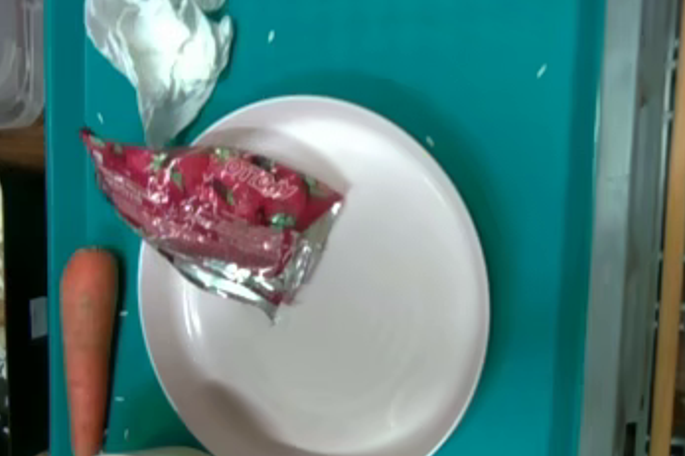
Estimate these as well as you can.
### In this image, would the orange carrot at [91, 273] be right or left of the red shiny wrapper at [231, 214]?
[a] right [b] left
b

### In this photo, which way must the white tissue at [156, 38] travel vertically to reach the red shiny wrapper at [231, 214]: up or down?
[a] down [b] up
a

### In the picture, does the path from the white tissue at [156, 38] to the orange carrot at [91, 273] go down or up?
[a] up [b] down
b

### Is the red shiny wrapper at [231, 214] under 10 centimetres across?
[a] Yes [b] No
a

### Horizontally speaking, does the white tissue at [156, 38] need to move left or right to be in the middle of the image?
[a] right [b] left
a

